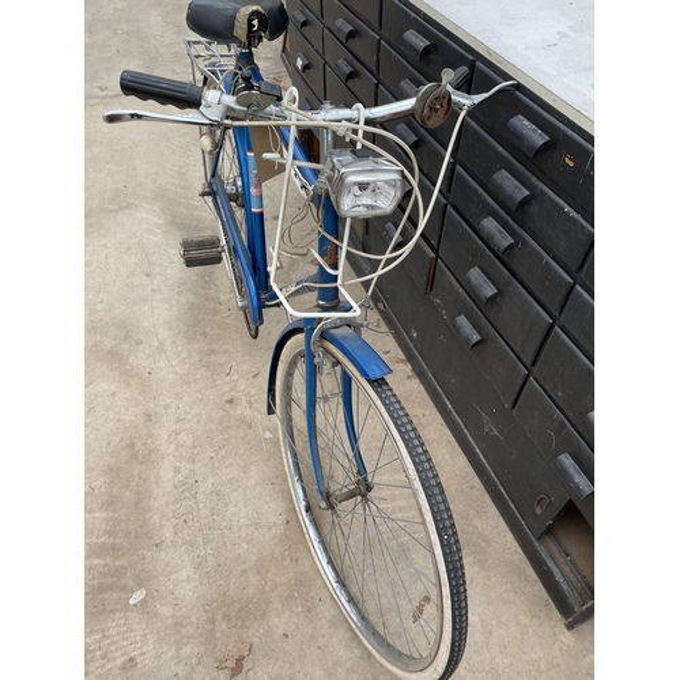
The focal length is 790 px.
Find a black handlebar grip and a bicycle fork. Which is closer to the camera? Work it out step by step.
Black handlebar grip: at (161, 90), depth ≈ 110.5 cm
Bicycle fork: at (347, 419), depth ≈ 135.8 cm
Comparison: 110.5 < 135.8
Closer to the camera: black handlebar grip
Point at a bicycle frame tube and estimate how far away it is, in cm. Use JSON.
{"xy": [253, 206], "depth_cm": 149.4}
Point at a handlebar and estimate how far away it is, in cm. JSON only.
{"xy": [267, 106], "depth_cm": 105.8}
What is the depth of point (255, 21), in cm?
123.7
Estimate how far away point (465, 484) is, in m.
1.615
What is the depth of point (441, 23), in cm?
138.9
